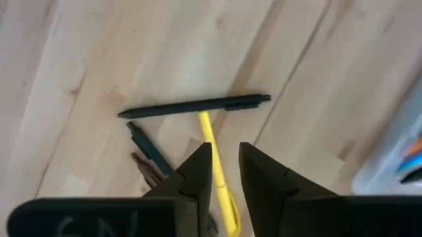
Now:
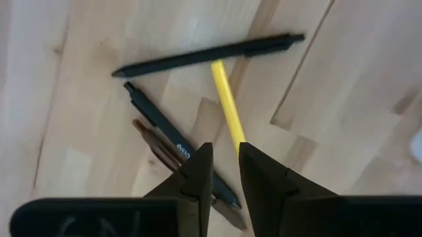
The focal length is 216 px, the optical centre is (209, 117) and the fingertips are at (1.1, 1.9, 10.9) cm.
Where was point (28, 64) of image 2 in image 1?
[47, 101]
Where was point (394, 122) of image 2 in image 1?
[339, 166]
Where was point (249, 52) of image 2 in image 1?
[228, 107]
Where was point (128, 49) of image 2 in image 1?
[133, 95]
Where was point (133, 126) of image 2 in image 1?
[131, 158]
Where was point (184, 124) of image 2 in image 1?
[174, 159]
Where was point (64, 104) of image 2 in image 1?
[72, 136]
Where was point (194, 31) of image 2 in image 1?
[187, 85]
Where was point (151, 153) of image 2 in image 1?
[143, 181]
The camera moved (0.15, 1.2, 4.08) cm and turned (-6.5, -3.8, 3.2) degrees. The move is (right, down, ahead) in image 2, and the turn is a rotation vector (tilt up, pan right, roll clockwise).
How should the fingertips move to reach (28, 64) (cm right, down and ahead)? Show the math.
In image 1: (47, 101)
Lens distortion: small
Without the rotation = (47, 101) rotated by (6.5, 3.8, -3.2) degrees = (65, 86)
Disparity in x = 65 - 28 = 37 px
Pixels from centre = 65 - 209 = -144 px
Depth = (focal length · move right - pixels from centre · move ahead) / disparity = (216 · 0.15 - (-144) · 4.08) / 37 = (32.4 - (-587.52)) / 37 = 619.92 / 37 = 16.8 cm
Right of the camera ≈ -14.3 cm
Down from the camera ≈ -4.2 cm
Offset = (right, down, depth) - fingertips = (-14.3, -4.2, 16.8) - (1.1, 1.9, 10.9) = (-15.4, -6.1, 5.9) cm
Between the fingers? no
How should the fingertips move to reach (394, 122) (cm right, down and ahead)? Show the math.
In image 1: (339, 166)
Lens distortion: small
Without the rotation = (339, 166) rotated by (6.5, 3.8, -3.2) degrees = (359, 134)
Disparity in x = 359 - 394 = -35 px
Pixels from centre = 359 - 209 = 150 px
Depth = (focal length · move right - pixels from centre · move ahead) / disparity = (216 · 0.15 - 150 · 4.08) / (-35) = (32.4 - 612) / (-35) = -579.6 / (-35) = 16.6 cm
Right of the camera ≈ 14.5 cm
Down from the camera ≈ 0.4 cm
Offset = (right, down, depth) - fingertips = (14.5, 0.4, 16.6) - (1.1, 1.9, 10.9) = (13.4, -1.5, 5.7) cm
Between the fingers? no
